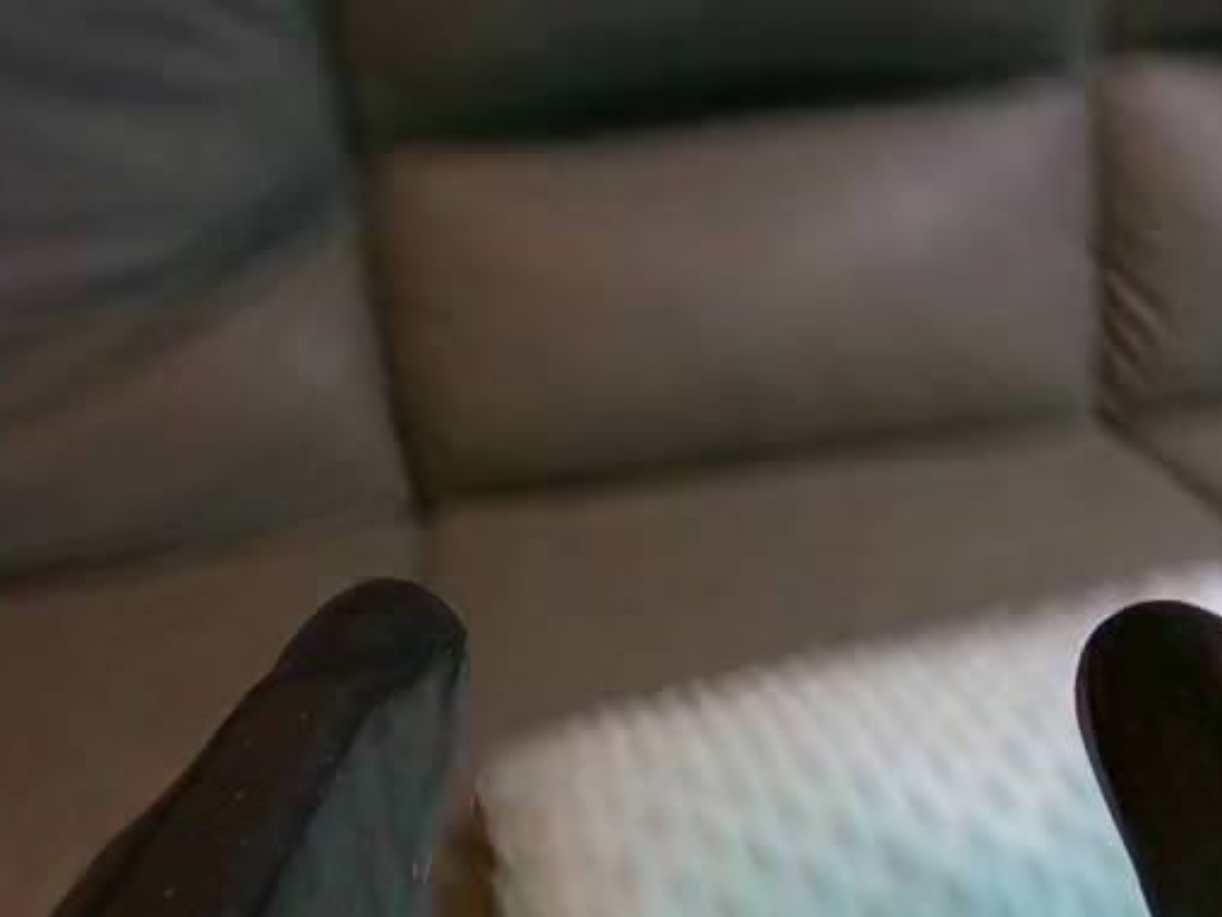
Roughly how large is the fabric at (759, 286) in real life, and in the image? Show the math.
Actual size ≈ 58.3 cm
Edge pixels: (395, 324), (1087, 253)
Size in pixels = √((1087 − 395)² + (324 − 253)²) = 696 px
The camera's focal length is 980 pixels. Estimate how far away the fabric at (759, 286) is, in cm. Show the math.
Distance from the camera = focal length × actual size ÷ size in pixels = 980 × 58.3 ÷ 696 = 82.1 cm
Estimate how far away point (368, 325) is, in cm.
80.3
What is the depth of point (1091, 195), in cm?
82.9
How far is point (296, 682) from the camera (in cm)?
7.9
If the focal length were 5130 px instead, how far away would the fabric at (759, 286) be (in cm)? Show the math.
Distance from the camera = focal length × actual size ÷ size in pixels = 5130 × 58.3 ÷ 696 = 429.7 cm
